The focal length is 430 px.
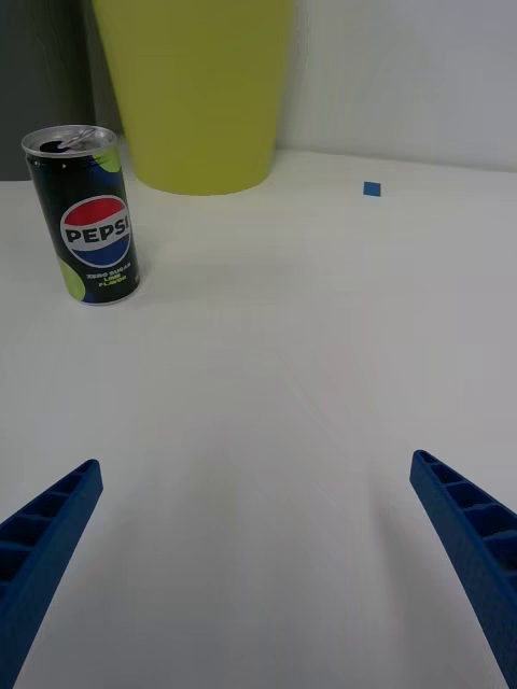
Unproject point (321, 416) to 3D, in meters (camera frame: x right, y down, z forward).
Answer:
(0.036, 0.037, 0.229)

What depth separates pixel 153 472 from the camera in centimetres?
19.9

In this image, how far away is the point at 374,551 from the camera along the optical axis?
177 millimetres

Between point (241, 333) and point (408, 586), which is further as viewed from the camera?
point (241, 333)

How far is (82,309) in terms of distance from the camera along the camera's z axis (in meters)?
0.288

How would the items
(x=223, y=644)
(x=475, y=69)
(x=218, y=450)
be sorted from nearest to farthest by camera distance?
(x=223, y=644) < (x=218, y=450) < (x=475, y=69)

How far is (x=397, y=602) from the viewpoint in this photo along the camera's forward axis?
0.533ft

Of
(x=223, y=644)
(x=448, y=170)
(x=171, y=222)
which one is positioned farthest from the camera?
(x=448, y=170)

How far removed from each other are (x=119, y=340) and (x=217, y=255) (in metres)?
0.122

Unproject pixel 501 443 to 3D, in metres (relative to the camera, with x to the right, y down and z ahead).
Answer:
(0.130, 0.050, 0.221)

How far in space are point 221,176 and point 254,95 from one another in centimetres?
7.9

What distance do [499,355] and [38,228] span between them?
379mm

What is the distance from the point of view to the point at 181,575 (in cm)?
16.6

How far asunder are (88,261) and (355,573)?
0.227 m

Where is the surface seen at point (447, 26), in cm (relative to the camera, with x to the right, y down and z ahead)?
(20.6, -34.3, 44.7)

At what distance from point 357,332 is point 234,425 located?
0.369 feet

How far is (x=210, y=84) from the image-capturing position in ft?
1.190

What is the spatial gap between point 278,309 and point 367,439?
0.383 ft

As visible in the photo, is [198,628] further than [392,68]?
No

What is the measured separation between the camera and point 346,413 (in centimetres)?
23.1

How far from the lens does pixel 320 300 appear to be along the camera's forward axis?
1.011 ft

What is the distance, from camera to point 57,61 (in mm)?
398

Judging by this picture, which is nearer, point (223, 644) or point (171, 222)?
point (223, 644)
